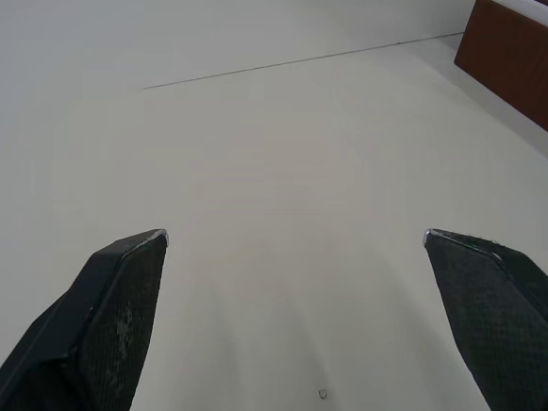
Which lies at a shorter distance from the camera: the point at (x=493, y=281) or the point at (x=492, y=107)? The point at (x=493, y=281).
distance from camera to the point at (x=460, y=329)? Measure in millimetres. About 84 mm.
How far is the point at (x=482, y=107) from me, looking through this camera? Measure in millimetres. About 261 mm.
